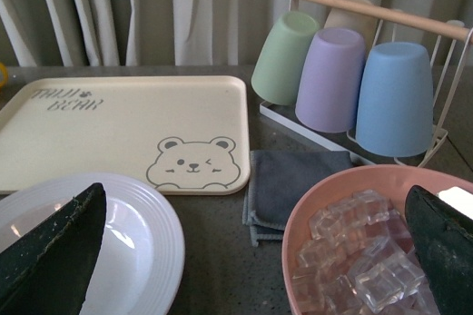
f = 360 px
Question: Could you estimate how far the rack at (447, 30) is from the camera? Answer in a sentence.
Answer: The camera sees the rack at a depth of 14.6 inches.

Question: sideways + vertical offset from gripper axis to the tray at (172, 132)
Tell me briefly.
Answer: You'd move 3.4 inches left and 8.3 inches down.

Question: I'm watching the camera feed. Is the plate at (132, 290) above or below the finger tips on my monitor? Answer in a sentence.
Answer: The plate at (132, 290) appears below the finger tips in the picture.

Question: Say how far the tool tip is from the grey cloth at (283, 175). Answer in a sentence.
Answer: Right now, the grey cloth is 13.0 inches from the gripper tips.

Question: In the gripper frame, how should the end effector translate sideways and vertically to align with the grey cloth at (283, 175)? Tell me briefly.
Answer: Move 2.3 inches right and 8.0 inches down.

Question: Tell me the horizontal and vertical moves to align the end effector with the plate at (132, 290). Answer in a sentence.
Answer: To face the plate at (132, 290) head-on, the hand should translate 3.6 inches left and 8.7 inches down.

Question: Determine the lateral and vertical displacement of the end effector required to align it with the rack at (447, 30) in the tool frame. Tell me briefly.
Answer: The gripper should go 8.6 inches right and 1.6 inches down.

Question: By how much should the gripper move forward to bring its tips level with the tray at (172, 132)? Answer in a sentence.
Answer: The forward distance from the fingertips along the approach axis to the tray at (172, 132) is 14.1 inches.

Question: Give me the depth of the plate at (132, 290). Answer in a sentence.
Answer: From the viewpoint of this photo, the plate at (132, 290) is 12.3 inches away.

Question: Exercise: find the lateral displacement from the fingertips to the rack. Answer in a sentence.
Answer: The lateral shift required before the jaws line up with the rack is 8.6 inches right.

